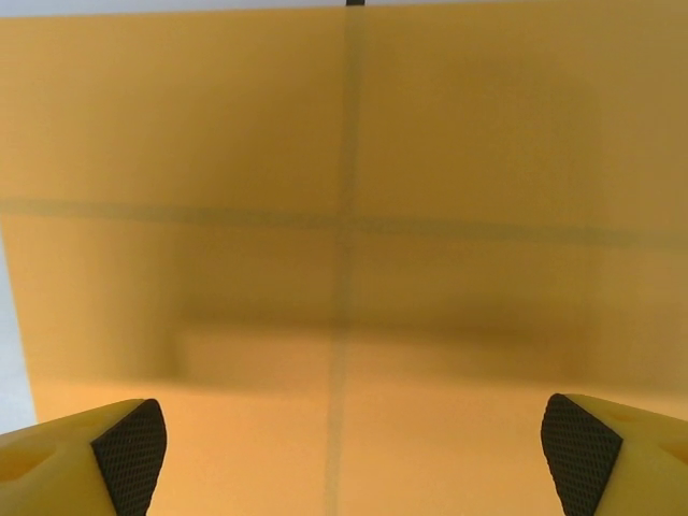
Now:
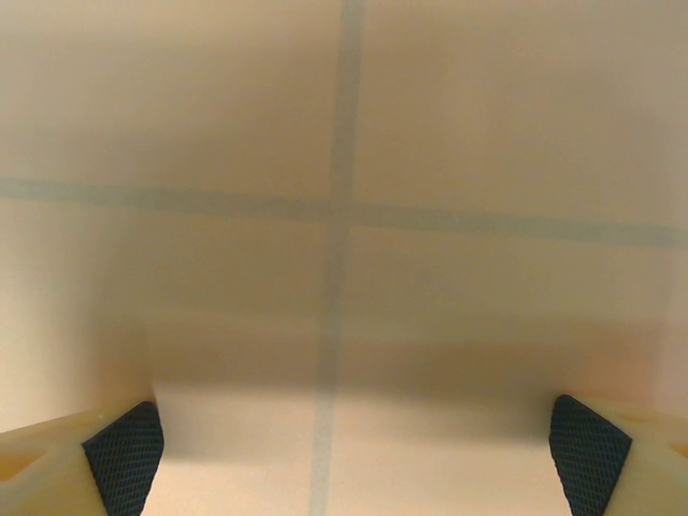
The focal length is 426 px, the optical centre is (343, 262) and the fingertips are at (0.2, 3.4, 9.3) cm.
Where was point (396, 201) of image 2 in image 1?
[393, 214]
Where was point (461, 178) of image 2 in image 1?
[444, 195]
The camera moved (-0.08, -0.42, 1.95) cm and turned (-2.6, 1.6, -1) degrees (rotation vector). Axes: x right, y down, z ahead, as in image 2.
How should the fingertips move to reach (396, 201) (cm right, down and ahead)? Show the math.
Same point in image 1: (393, 214)
Lens distortion: small, but the parallax is too slight for a reliable depth
Estimated depth ≈ 8.0 cm
Right of the camera = (x − centre x) × depth / focal length = (396 − 343) × 8.0 / 426 = 1.0 cm
Down from the camera = (y − centre y) × depth / focal length = (201 − 262) × 8.0 / 426 = -1.1 cm
From the fingertips = (right, down, depth) − fingertips = (1.0, -1.1, 8.0) − (0.2, 3.4, 9.3) = (0.8, -4.5, -1.3) cm
Between the fingers? no
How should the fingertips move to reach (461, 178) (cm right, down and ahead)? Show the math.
Same point in image 1: (444, 195)
Lens distortion: small
Corrected for the turn = (444, 195) rotated by (2.6, -1.6, 1) degrees = (434, 177)
Parallax in x = 434 − 461 = -27 px
Pixels from centre = 434 − 343 = 91 px
Depth = (focal length × move right − pixels from centre × move ahead) / parallax = (426 × (-0.08) − 91 × 1.95) / (-27) = (-34.08 − 177.45) / (-27) = -211.53 / (-27) = 7.8 cm
Right of the camera = (x − centre x) × depth / focal length = (461 − 343) × 7.8 / 426 = 2.2 cm
Down from the camera = (y − centre y) × depth / focal length = (178 − 262) × 7.8 / 426 = -1.5 cm
From the fingertips = (right, down, depth) − fingertips = (2.2, -1.5, 7.8) − (0.2, 3.4, 9.3) = (2.0, -4.9, -1.5) cm
Between the fingers? no
